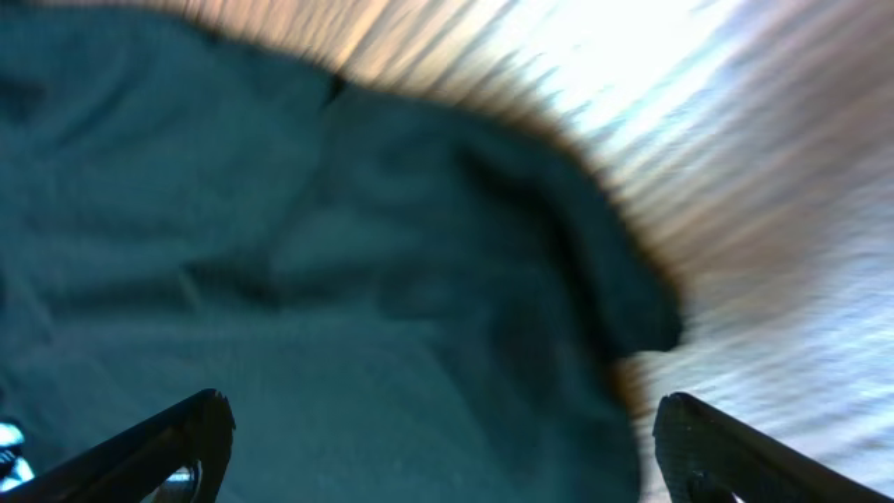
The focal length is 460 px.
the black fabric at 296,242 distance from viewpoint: 7.0 inches
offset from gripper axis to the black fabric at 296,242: 2.3 inches to the left, 0.0 inches up
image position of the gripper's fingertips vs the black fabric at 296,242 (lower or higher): lower
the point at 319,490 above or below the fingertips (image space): below
